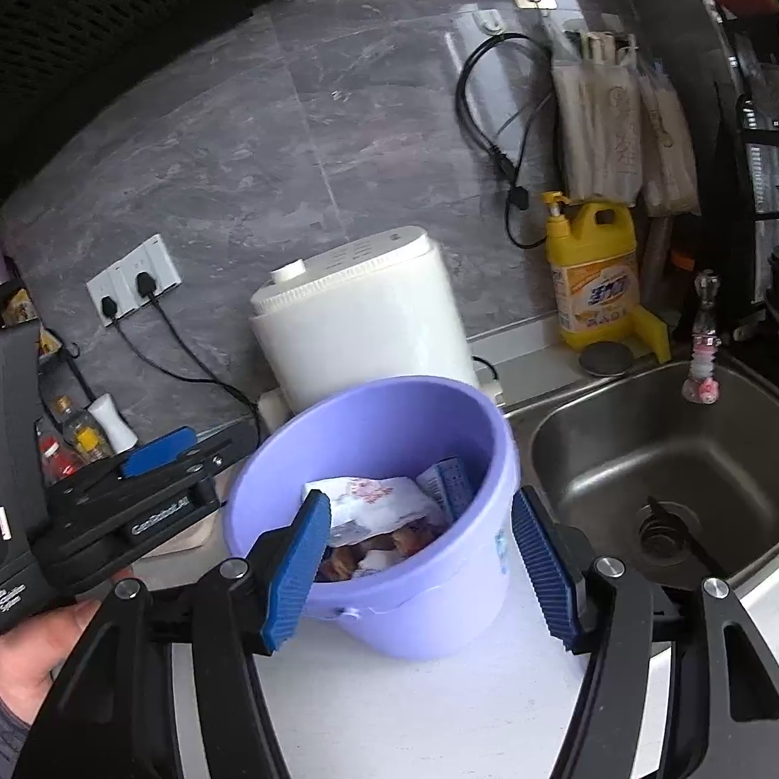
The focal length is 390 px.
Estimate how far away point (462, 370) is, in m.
0.38
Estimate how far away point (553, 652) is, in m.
0.23
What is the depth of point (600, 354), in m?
0.52
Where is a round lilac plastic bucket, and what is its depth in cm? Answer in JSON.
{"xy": [435, 601], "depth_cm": 19.0}
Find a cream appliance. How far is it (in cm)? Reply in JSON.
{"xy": [365, 310], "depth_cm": 31.7}
